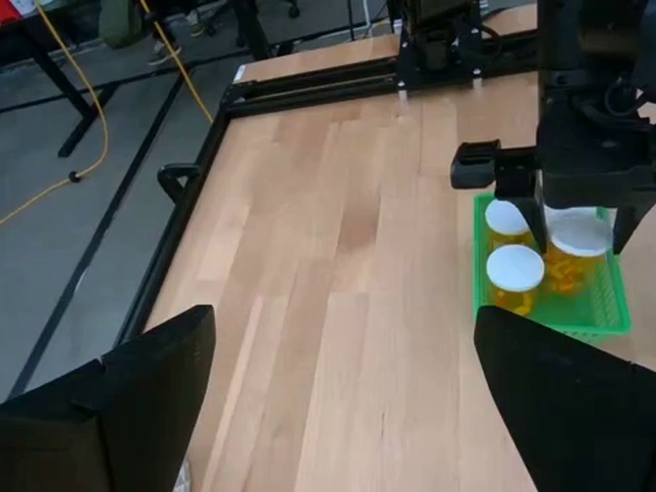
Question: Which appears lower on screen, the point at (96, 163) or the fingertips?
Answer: The fingertips.

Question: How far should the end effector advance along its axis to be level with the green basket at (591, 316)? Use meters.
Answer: 0.25 m.

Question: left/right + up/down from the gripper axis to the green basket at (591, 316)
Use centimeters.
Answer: 26 cm right, then 13 cm down.

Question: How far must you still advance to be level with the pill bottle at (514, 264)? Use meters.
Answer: 0.26 m.

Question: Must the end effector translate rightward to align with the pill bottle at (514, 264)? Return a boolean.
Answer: True

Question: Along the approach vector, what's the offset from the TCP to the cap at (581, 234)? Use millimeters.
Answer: 240 mm.

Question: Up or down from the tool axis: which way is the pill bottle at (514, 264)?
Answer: Down.

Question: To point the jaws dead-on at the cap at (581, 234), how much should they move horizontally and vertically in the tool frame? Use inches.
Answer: 9 in right, then 2 in down.

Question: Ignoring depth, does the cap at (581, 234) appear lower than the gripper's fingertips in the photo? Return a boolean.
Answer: False.

